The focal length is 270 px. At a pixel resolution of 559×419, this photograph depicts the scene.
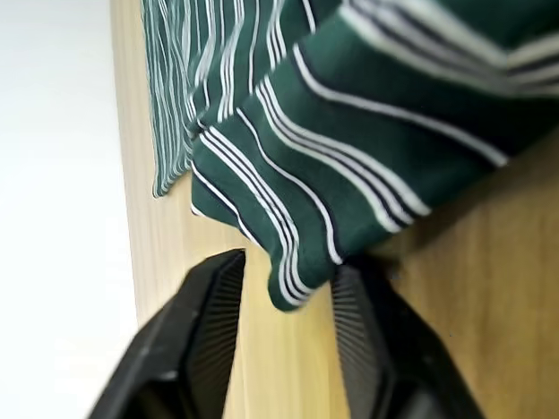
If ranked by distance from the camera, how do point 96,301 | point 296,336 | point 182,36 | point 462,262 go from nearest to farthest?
point 462,262
point 296,336
point 182,36
point 96,301

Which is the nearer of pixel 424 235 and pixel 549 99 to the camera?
pixel 549 99

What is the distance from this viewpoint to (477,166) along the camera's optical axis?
0.207 feet

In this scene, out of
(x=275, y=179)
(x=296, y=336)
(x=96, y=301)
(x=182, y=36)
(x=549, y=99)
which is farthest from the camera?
(x=96, y=301)

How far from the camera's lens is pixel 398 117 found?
6.5cm

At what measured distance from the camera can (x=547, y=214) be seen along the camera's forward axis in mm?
61

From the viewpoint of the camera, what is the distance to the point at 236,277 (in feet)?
0.27

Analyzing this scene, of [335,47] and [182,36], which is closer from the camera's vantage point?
[335,47]

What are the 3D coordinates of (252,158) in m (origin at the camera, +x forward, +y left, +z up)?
(0.107, 0.011, 0.020)

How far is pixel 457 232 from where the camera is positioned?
74 millimetres

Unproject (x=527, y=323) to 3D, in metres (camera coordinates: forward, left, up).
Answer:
(0.064, -0.061, -0.028)

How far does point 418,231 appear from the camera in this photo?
8.1 centimetres

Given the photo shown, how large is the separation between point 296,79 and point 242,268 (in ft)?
0.19

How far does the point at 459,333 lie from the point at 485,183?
1.66 inches

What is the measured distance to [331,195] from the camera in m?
0.08

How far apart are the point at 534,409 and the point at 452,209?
0.176 ft

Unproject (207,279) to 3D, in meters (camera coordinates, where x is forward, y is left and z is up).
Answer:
(0.071, 0.019, -0.019)

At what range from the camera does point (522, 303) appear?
6.5 cm

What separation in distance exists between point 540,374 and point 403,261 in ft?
0.13

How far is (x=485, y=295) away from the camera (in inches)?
2.78

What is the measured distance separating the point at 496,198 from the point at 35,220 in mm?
748

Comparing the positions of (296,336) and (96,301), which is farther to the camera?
(96,301)
